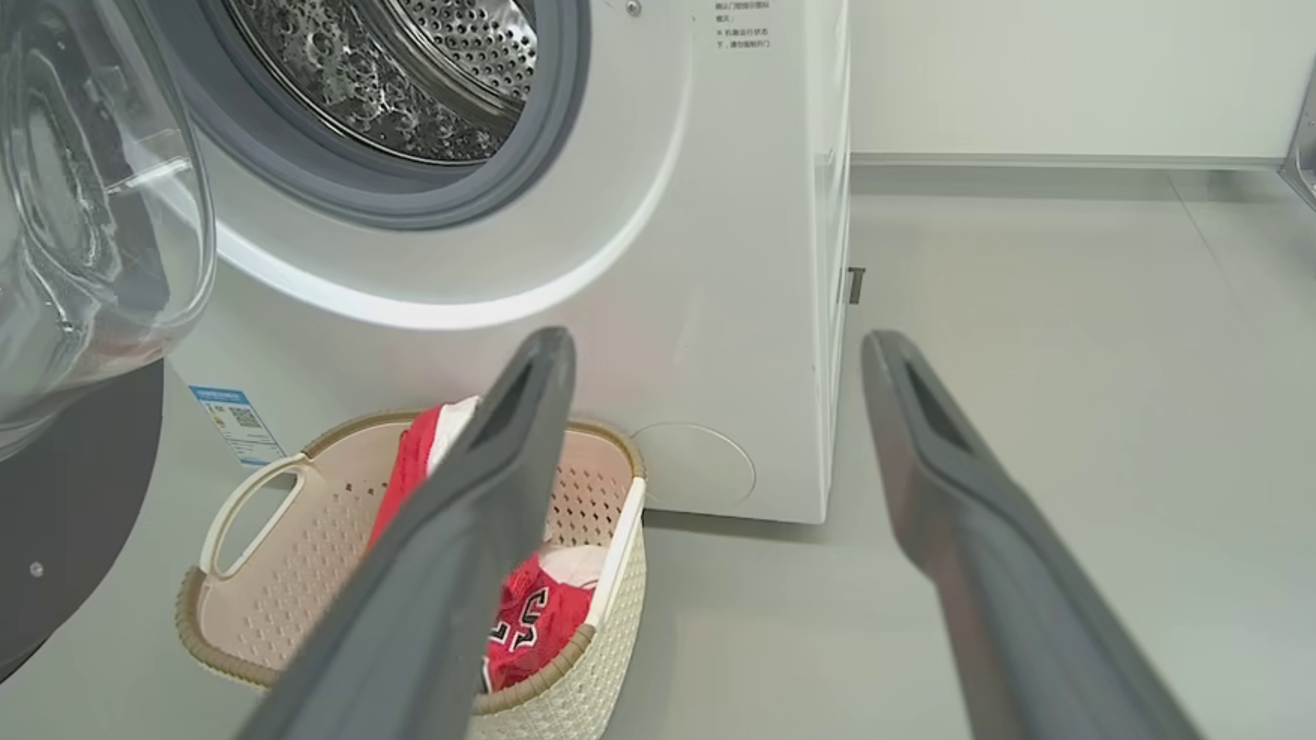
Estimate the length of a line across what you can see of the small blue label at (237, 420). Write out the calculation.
Physical size ≈ 8.8 cm
Edge pixels: (214, 387), (268, 464)
Size in pixels = √((268 - 214)² + (464 - 387)²) = 94 px
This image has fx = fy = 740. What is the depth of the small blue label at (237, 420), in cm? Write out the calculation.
Depth = focal length × physical size / size in pixels = 740 × 8.8 / 94 = 69.3 cm
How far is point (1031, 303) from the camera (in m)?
0.840
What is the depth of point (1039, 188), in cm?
104.8
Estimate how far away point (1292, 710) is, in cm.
46.2
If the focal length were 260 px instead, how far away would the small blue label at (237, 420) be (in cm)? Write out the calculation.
Depth = focal length × physical size / size in pixels = 260 × 8.8 / 94 = 24.3 cm
